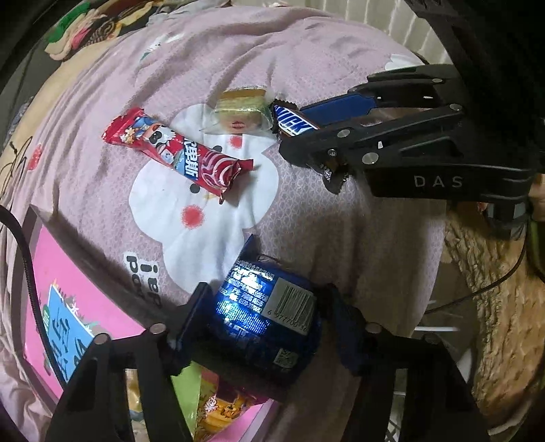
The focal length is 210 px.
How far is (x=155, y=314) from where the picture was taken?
4.23 inches

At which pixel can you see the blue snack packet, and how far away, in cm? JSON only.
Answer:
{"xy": [269, 316], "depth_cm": 10.0}

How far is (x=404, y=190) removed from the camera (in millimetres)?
67

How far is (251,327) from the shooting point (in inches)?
3.93

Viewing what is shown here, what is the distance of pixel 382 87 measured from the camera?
99 mm

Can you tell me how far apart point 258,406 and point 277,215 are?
12.3cm

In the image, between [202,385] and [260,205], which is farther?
[260,205]

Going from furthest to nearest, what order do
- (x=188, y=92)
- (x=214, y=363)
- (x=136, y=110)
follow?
(x=188, y=92) > (x=136, y=110) > (x=214, y=363)

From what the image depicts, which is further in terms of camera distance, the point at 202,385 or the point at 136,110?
the point at 136,110

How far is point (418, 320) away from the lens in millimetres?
111

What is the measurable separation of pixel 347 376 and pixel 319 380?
1.8 centimetres

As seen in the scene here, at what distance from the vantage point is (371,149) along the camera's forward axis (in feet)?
0.255

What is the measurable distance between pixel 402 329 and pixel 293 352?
0.078m

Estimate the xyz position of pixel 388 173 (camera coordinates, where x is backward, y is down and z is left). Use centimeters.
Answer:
(-6.6, -2.2, -4.4)

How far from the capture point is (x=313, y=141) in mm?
108

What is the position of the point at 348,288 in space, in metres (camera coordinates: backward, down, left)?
(-0.115, 0.033, -0.048)

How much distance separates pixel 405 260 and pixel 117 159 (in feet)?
0.758

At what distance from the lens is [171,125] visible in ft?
0.446

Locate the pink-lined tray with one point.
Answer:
(44, 272)
